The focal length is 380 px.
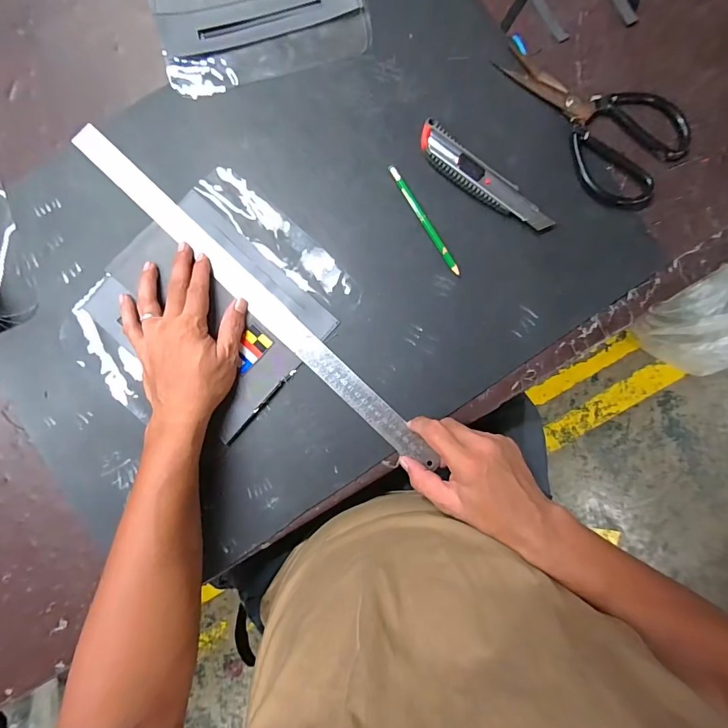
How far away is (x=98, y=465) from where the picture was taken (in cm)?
40.9

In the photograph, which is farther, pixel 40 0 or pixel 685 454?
pixel 685 454

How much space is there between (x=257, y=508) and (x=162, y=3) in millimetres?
565

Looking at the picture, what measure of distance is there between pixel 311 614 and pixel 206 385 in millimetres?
221

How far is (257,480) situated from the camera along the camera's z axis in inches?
16.03

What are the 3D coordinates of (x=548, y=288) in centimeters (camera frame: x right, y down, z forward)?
(20.0, -8.2, 41.6)

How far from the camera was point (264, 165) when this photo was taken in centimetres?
42.3

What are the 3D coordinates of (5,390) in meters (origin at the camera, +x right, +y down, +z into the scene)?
(-0.389, 0.029, 0.415)

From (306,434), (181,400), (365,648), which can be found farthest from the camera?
(306,434)

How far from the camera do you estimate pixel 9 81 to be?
1.418ft

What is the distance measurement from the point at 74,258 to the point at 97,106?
17.2cm

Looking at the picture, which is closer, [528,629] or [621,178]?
[528,629]

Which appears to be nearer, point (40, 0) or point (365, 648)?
point (365, 648)

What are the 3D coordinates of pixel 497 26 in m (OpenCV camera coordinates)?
(0.151, -0.384, 0.435)

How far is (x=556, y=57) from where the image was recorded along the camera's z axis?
1.418 ft

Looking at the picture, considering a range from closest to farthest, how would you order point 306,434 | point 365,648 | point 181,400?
1. point 365,648
2. point 181,400
3. point 306,434

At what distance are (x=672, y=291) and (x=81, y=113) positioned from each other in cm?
68.4

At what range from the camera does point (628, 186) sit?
1.368 feet

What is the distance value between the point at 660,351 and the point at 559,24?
39.39 inches

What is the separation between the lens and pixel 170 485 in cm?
34.5

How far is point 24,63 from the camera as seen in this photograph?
0.43 metres

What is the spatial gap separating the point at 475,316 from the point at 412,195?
14.8 centimetres

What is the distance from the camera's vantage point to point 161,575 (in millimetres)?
329
